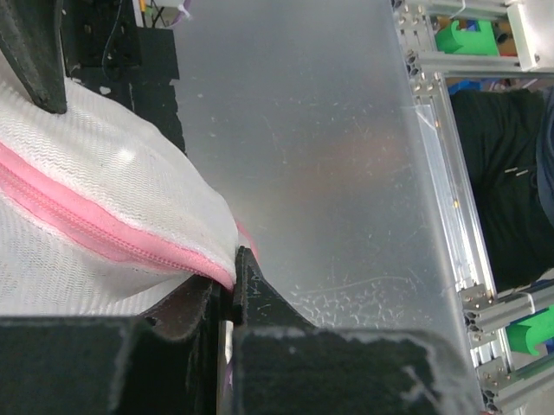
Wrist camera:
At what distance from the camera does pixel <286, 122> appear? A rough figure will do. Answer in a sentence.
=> In this image, the depth of pixel <286, 122> is roughly 0.51 m.
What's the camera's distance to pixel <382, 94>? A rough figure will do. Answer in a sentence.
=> From the viewpoint of this photo, pixel <382, 94> is 0.59 m away.
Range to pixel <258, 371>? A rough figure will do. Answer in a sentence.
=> Relative to the camera, pixel <258, 371> sits at a depth of 0.03 m.
